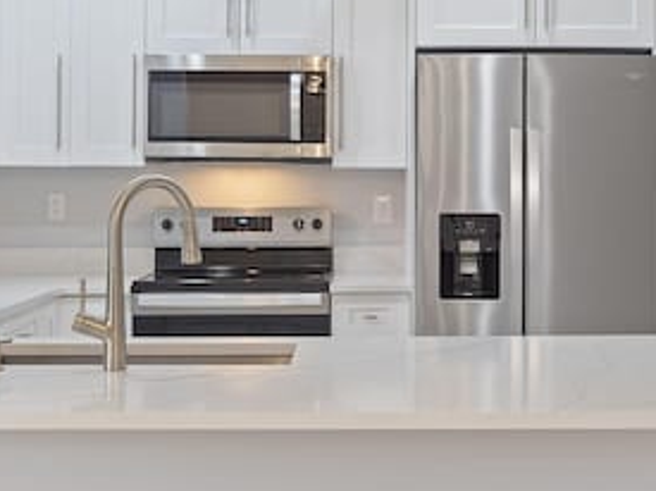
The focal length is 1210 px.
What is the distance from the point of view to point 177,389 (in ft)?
6.48

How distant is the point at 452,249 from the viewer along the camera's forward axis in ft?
13.6

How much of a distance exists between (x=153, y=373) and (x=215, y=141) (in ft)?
7.77

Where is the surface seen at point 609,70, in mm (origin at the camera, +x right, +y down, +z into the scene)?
(966, -601, 4082)

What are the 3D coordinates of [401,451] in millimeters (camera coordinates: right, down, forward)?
(131, 363, 2169)

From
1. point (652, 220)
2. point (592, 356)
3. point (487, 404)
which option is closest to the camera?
point (487, 404)

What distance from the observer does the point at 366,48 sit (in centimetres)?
445

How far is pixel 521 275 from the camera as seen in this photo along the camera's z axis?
162 inches

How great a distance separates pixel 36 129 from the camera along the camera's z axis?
4.46m

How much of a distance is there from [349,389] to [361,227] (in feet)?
9.62

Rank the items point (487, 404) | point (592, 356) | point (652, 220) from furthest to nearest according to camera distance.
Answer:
point (652, 220), point (592, 356), point (487, 404)

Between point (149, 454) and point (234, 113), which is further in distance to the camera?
point (234, 113)

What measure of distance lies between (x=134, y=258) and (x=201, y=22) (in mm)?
1012

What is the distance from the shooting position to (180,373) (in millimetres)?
2128

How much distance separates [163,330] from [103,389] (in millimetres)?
2308

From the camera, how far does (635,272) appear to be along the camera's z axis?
4.11 m

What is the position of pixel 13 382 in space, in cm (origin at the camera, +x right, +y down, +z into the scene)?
(-52, 23, 204)

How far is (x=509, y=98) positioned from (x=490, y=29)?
342 mm

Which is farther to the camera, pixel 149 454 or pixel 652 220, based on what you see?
pixel 652 220

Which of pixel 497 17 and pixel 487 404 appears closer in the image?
pixel 487 404

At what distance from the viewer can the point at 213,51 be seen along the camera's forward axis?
4.45 meters

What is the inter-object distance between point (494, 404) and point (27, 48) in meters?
3.07

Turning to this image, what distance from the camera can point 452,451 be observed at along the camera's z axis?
85.4 inches
